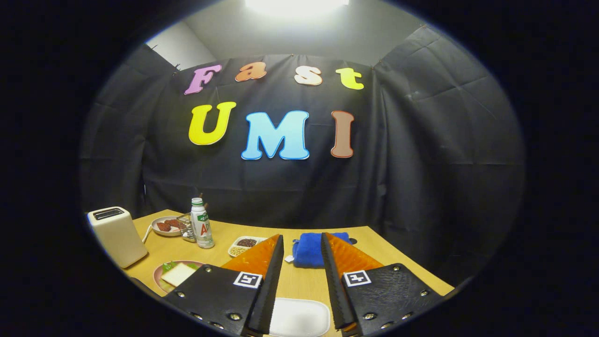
Q1. The folded blue cloth at <314, 248> and point <310, 288>: which is further from the camera?
A1. folded blue cloth at <314, 248>

Q2. Which is the more faraway one, the wooden table at <300, 281> or the white bottle at <202, 229>?
A2. white bottle

Q3. Depth check: is point <199, 237> in front of point <353, 127> from the camera's point of view?
A3. Yes.

Q4. What distance is point <270, 146> from the camera at? Use millimeters. Number only.
A4. 808

